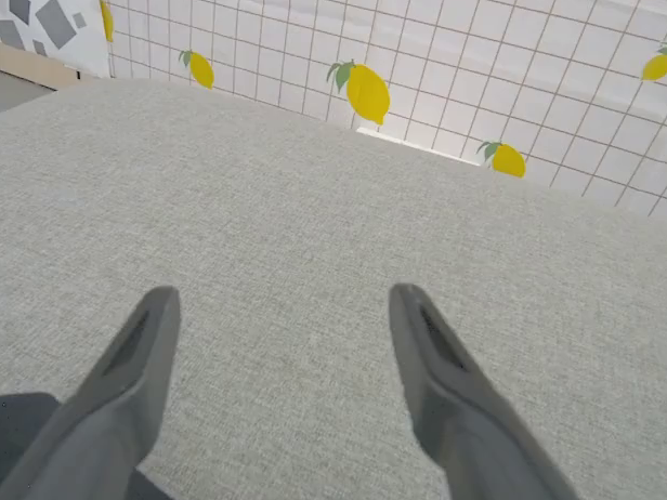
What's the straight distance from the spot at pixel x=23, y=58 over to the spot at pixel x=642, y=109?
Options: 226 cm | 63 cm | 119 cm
119 cm
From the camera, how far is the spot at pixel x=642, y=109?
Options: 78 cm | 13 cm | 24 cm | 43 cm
78 cm
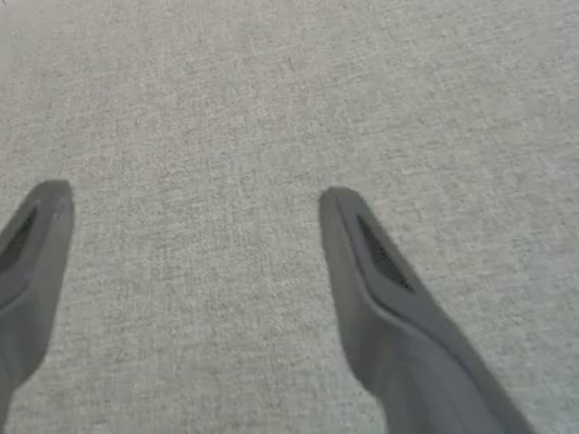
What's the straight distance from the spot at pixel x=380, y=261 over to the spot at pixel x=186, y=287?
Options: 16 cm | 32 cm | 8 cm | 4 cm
8 cm
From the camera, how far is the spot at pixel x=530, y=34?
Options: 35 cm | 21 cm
21 cm
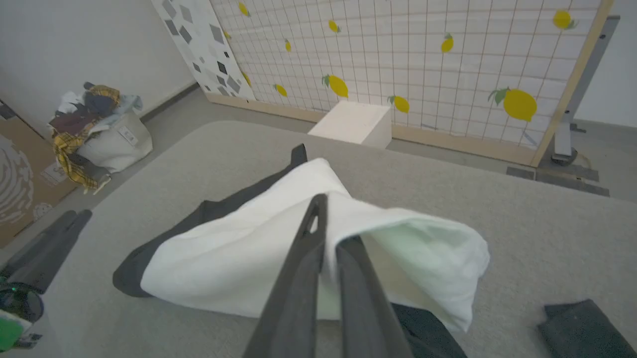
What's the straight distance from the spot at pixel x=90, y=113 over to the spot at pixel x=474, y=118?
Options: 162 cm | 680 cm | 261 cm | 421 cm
162 cm
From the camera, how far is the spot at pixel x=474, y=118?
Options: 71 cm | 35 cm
71 cm
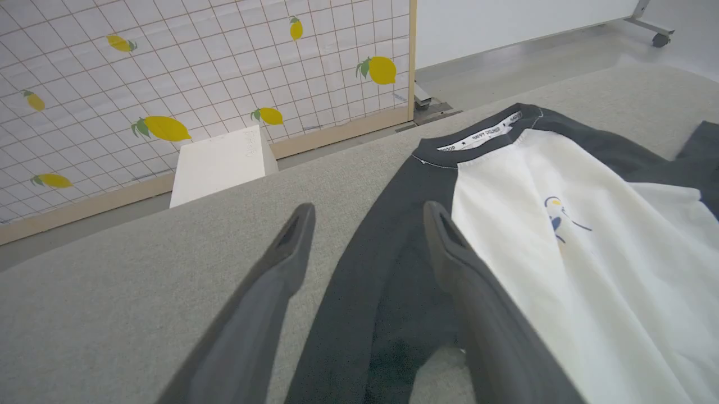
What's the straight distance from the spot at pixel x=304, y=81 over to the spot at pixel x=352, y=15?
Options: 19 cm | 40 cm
19 cm
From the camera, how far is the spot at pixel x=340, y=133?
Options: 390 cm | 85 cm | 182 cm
85 cm
